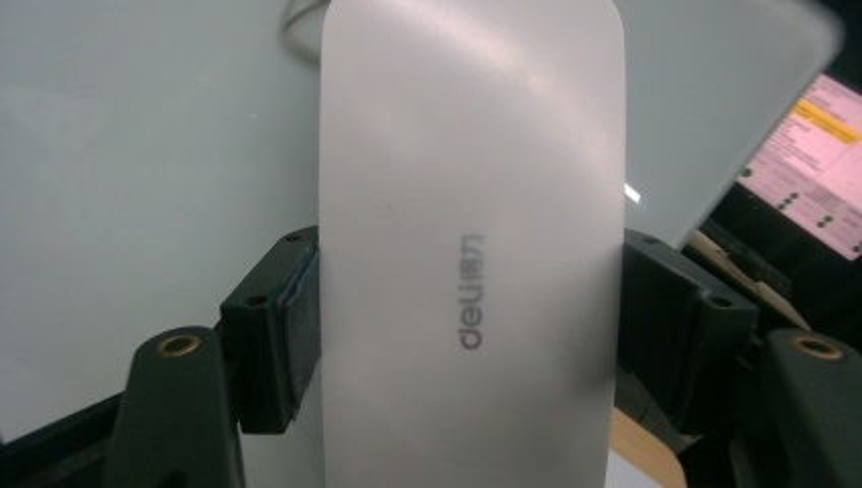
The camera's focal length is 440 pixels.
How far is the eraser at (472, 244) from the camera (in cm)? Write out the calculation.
Actual size ~ 6.1 cm
Edge pixels: (320, 244), (621, 244)
Size in pixels = 621 - 320 = 301 px
Depth = focal length * actual size / size in pixels = 440 * 6.1 / 301 = 8.9 cm
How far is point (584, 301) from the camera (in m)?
0.090
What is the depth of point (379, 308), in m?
0.089
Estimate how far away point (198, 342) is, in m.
0.067
